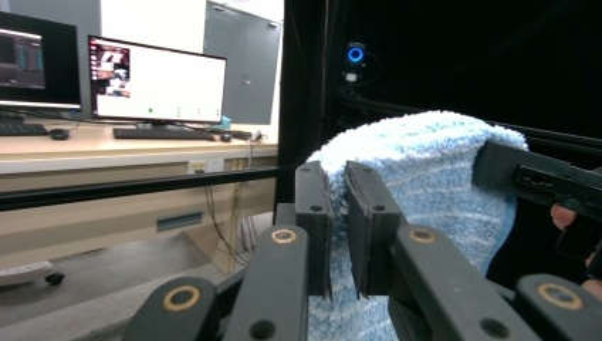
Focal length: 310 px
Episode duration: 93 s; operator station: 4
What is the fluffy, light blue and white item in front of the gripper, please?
A towel or cloth.

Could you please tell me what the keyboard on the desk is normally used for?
It is normally used for typing text and commands into a computer.

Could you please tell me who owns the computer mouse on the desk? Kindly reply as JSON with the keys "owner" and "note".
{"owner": null, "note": "The photo can't show who owns the mouse, so I can't tell."}

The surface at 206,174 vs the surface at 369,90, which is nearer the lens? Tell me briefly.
Going with the surface at 206,174.

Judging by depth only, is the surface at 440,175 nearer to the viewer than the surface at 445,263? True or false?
False

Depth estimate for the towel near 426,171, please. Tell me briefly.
It's about 6.3 inches away.

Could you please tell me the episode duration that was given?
The episode duration given was 93 s.

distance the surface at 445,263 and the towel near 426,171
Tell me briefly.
Close to 4.2 inches.

